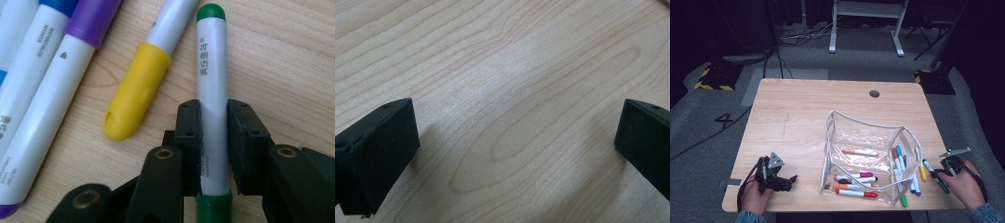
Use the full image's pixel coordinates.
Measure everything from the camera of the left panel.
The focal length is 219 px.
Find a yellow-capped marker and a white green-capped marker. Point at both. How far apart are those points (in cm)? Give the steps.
Yellow-capped marker: pixel (143, 76), depth ~ 10.1 cm
White green-capped marker: pixel (212, 76), depth ~ 8.7 cm
Gap in the image plane ~ 3.1 cm
Depth gap = 10.1 - 8.7 = 1.4 cm
Straight-line distance = sqrt(gap in the image plane**2 + depth gap**2) = sqrt(3.1**2 + 1.4**2) = 3.4 cm
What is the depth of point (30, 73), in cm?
10.1
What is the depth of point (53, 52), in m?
0.10
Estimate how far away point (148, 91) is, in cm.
10.3
